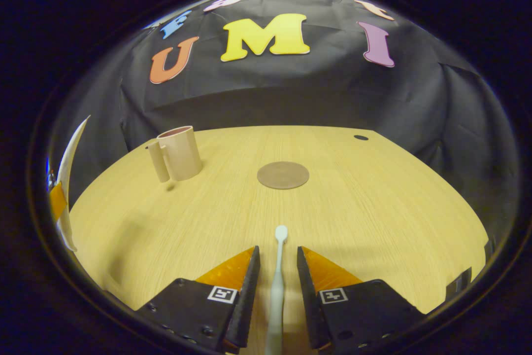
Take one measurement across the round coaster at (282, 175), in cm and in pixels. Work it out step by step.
Real size ~ 10.2 cm
Edges: (256, 175), (309, 175)
Size in the image = 309 - 256 = 53 px
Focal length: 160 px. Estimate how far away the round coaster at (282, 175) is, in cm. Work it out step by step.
Depth = focal length * real size / size in the image = 160 * 10.2 / 53 = 30.8 cm
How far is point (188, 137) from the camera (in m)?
0.267
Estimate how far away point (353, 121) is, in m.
0.590
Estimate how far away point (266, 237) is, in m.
0.182
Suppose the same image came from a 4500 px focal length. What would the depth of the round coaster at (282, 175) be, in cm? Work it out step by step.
Depth = focal length * real size / size in the image = 4500 * 10.2 / 53 = 866.0 cm
